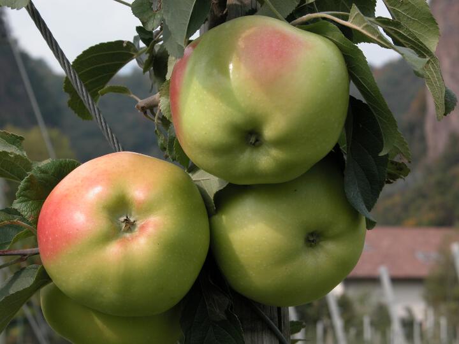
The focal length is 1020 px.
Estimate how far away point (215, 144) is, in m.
0.478
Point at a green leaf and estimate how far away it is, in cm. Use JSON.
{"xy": [365, 86], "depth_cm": 48.3}
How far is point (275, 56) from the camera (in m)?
0.473
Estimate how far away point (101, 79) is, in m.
0.663
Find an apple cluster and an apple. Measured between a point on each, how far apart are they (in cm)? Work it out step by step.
Apple cluster: at (162, 215), depth ≈ 49.2 cm
Apple: at (258, 100), depth ≈ 46.9 cm
Offset in the image plane ≈ 7.1 cm
Depth offset = 49.2 - 46.9 = 2.3 cm
Straight-line distance = √(offset in the image plane² + depth offset²) = √(7.1² + 2.3²) = 7.5 cm
